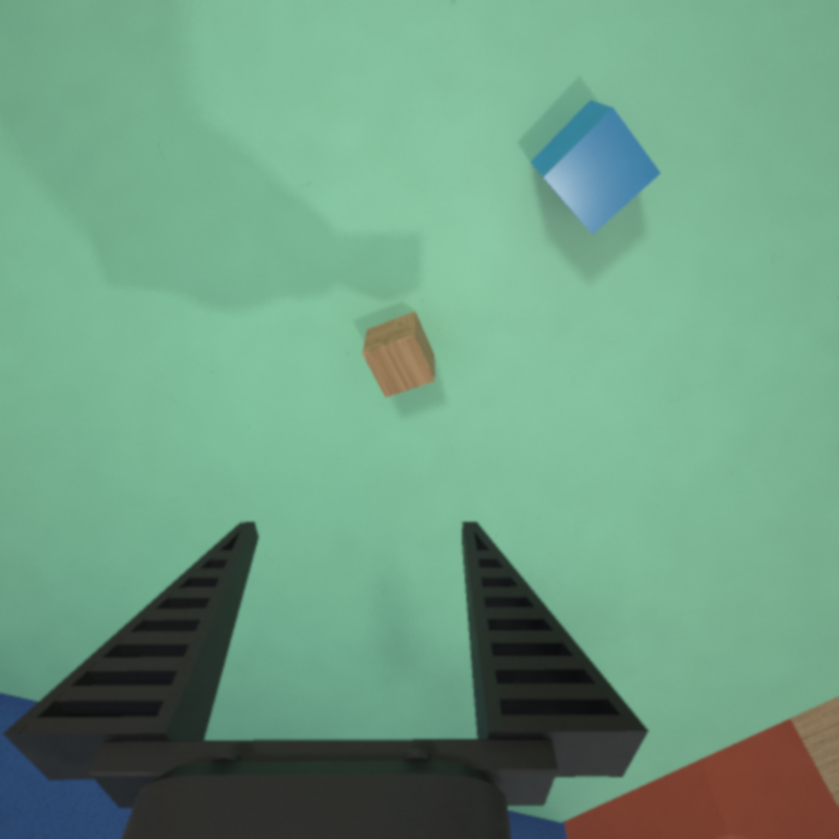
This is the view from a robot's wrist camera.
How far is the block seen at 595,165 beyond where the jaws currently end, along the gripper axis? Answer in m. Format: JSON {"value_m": 0.094}
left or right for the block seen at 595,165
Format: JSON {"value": "right"}
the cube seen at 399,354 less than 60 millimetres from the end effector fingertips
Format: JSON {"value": false}
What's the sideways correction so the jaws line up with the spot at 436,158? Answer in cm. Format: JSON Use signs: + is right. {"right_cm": 2.6}
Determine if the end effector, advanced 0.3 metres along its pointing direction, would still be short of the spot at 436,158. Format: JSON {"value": false}
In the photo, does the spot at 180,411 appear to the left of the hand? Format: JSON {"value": true}
